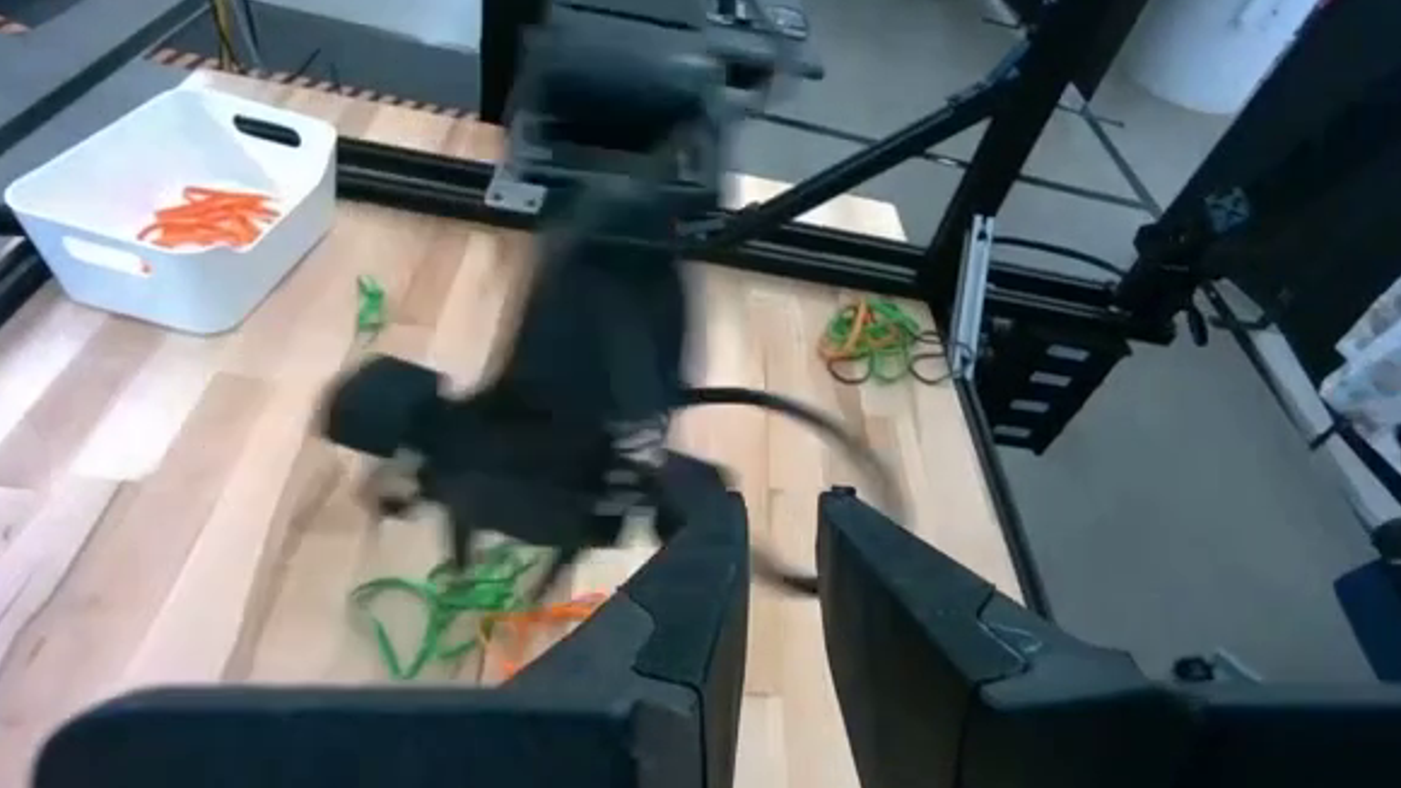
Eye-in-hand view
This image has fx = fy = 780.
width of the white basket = 22.3 cm
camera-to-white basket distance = 64.8 cm
